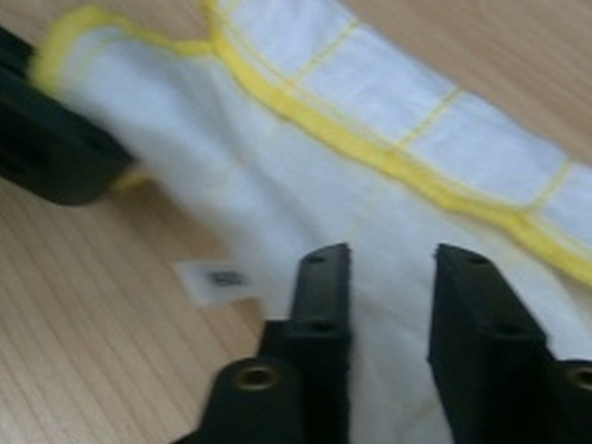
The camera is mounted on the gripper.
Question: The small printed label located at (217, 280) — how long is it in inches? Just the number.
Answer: 0.8

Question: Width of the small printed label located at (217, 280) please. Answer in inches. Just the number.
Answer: 0.5

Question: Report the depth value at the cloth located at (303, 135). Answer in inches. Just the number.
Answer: 7.4

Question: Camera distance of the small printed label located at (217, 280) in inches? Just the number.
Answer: 6.7

